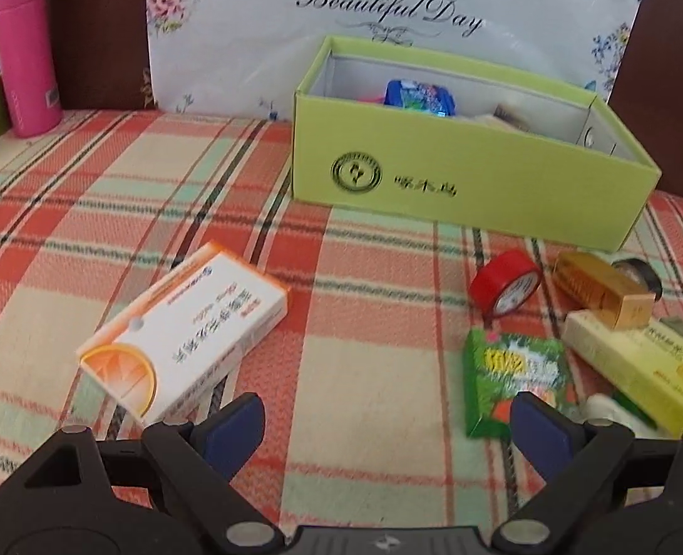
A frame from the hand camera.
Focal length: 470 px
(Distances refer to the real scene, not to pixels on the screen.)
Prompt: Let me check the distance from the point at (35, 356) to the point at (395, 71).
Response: About 38.5 cm, straight-line.

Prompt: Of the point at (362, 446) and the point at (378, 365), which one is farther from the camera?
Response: The farther one is the point at (378, 365).

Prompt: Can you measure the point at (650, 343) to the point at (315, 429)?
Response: My estimate is 20.8 cm.

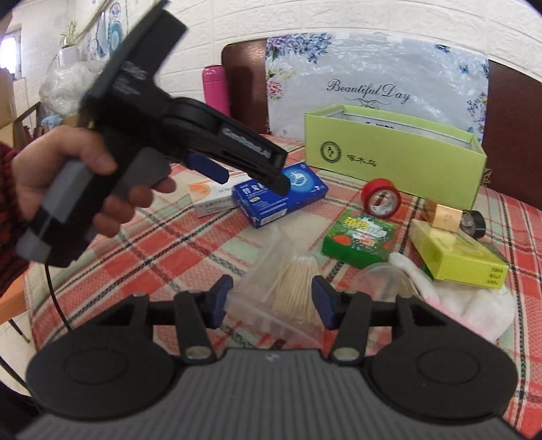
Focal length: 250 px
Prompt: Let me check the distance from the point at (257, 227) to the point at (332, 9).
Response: About 49.2 cm, straight-line.

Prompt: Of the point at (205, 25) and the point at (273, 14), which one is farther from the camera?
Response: The farther one is the point at (205, 25).

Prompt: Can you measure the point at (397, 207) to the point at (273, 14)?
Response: My estimate is 53.6 cm.

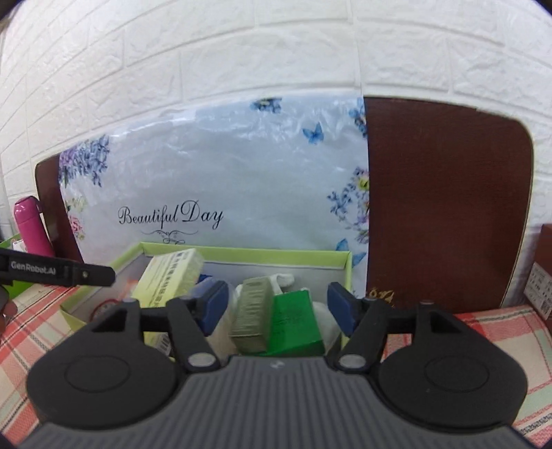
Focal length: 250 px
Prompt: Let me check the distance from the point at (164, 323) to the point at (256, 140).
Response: About 20.1 cm, straight-line.

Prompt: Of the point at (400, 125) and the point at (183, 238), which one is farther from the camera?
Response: The farther one is the point at (183, 238).

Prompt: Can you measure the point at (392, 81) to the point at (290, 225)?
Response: My estimate is 18.6 cm.

